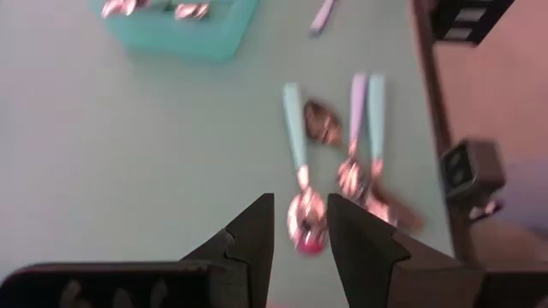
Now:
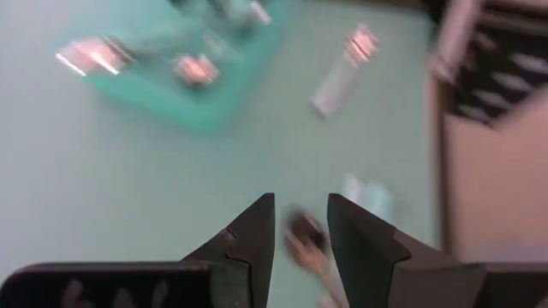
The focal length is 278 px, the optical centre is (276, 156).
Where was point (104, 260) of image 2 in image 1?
[151, 157]
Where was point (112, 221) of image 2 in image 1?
[150, 130]
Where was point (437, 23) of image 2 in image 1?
out of view
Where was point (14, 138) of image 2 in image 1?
[51, 84]
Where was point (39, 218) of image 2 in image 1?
[90, 137]
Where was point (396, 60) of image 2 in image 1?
out of view
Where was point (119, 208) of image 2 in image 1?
[154, 120]
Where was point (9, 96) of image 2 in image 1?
[37, 54]
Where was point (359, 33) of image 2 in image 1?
out of view
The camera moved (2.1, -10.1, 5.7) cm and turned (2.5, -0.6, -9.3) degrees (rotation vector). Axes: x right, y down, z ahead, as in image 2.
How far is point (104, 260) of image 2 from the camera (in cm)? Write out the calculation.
Same point in image 1: (151, 157)
Lens distortion: small
Corrected for the turn = (151, 157) rotated by (-2.5, 0.6, 9.3) degrees = (155, 149)
Disparity in y = 149 − 260 = -111 px
Pixels from centre = 149 − 156 = -7 px
Depth = (focal length × move down − pixels from centre × move ahead) ÷ disparity = (278 × (-10.1) − (-7) × 5.7) ÷ (-111) = (-2807.8 − (-39.9)) ÷ (-111) = -2767.9 ÷ (-111) = 24.9 cm
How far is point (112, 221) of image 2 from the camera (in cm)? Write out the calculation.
Same point in image 1: (150, 130)
Lens distortion: small
Corrected for the turn = (150, 130) rotated by (-2.5, 0.6, 9.3) degrees = (159, 123)
Disparity in y = 123 − 221 = -98 px
Pixels from centre = 123 − 156 = -33 px
Depth = (focal length × move down − pixels from centre × move ahead) ÷ disparity = (278 × (-10.1) − (-33) × 5.7) ÷ (-98) = (-2807.8 − (-188.1)) ÷ (-98) = -2619.7 ÷ (-98) = 26.7 cm
